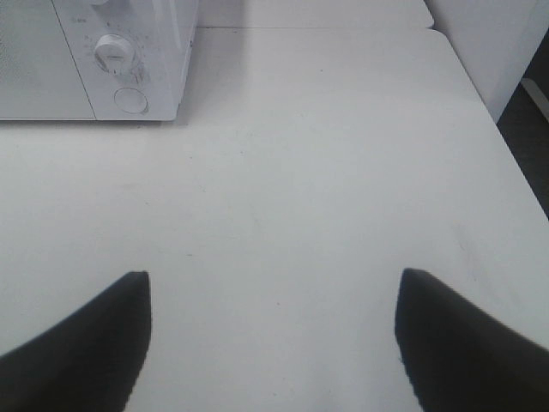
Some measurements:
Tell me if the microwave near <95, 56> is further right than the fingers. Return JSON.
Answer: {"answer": false}
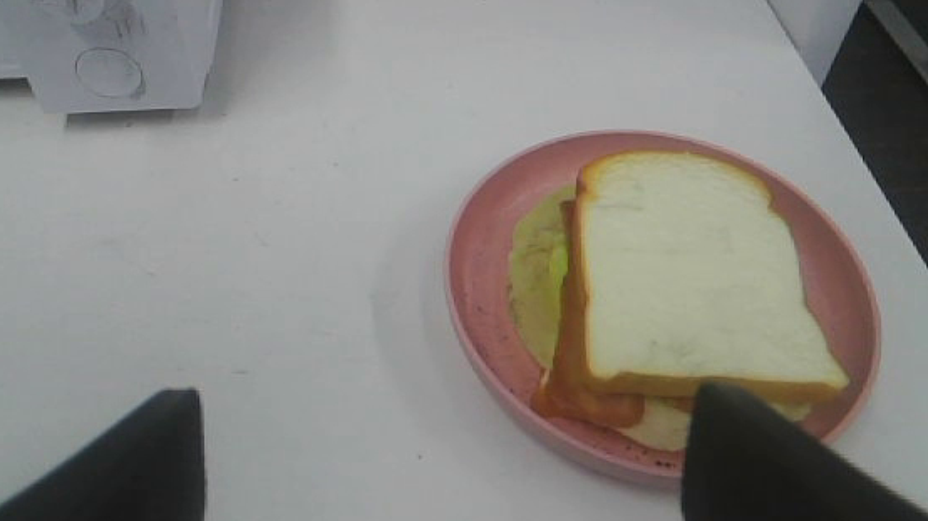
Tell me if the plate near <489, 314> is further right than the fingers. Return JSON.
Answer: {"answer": true}
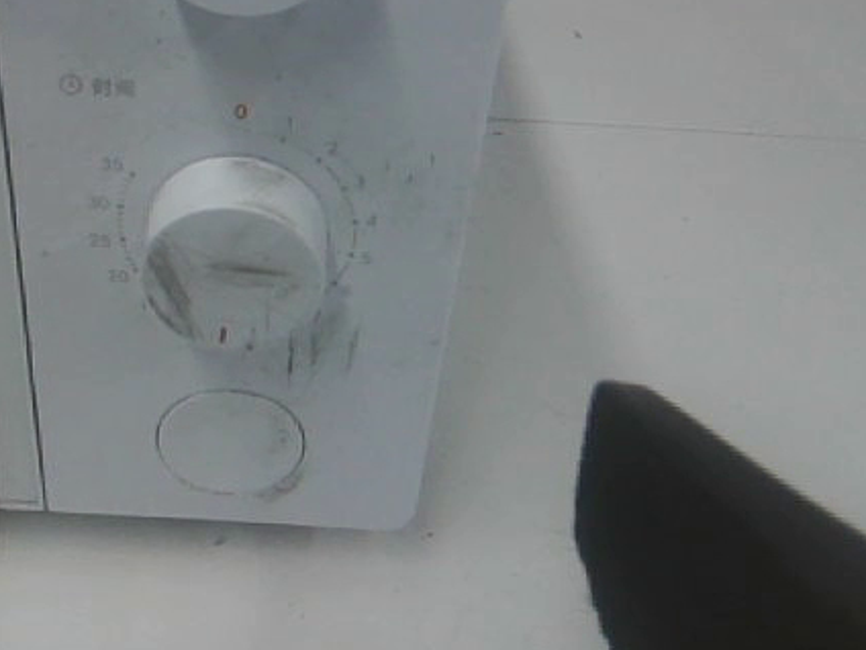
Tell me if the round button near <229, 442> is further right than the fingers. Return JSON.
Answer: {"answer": false}
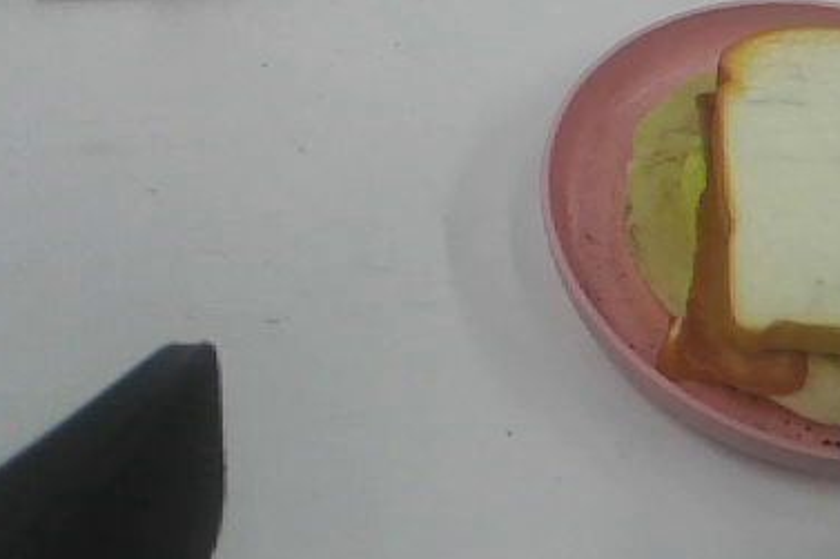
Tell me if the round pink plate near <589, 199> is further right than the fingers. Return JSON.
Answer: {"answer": true}
